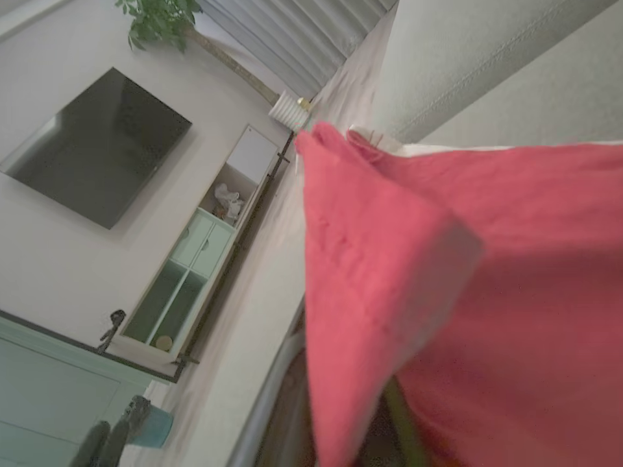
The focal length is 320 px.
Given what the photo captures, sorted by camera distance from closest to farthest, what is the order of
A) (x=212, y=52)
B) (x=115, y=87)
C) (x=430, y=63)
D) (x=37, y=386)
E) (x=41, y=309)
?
(x=430, y=63), (x=41, y=309), (x=37, y=386), (x=115, y=87), (x=212, y=52)

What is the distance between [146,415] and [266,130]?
279.8 cm

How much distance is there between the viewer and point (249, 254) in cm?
240.7

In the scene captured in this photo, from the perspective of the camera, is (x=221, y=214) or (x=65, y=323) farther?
(x=221, y=214)

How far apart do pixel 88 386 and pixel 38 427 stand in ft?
1.223

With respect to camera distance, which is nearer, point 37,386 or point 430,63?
point 430,63

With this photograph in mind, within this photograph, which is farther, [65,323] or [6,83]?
[6,83]

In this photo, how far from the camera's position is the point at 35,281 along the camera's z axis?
6.342 ft

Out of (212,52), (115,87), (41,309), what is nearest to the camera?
(41,309)

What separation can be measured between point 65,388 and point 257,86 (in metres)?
3.207

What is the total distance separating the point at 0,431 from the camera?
2004mm

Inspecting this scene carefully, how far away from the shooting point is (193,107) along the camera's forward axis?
3093mm

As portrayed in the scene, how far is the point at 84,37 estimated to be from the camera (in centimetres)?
275.9

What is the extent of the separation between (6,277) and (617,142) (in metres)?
2.587

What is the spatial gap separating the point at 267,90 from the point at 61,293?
8.796ft

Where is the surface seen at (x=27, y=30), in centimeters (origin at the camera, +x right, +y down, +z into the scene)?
(-214.1, -153.2, 251.8)

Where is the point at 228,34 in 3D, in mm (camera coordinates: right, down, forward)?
(-914, -2198, 3724)

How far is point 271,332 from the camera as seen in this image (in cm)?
39.3

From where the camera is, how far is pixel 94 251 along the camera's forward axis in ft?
7.133

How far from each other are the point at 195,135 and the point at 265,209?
94.5 cm

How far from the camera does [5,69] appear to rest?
2.326 meters

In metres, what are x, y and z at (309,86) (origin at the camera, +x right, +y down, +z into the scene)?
(-0.021, -1.763, 3.997)

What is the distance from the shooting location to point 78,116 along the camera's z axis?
241.6 cm
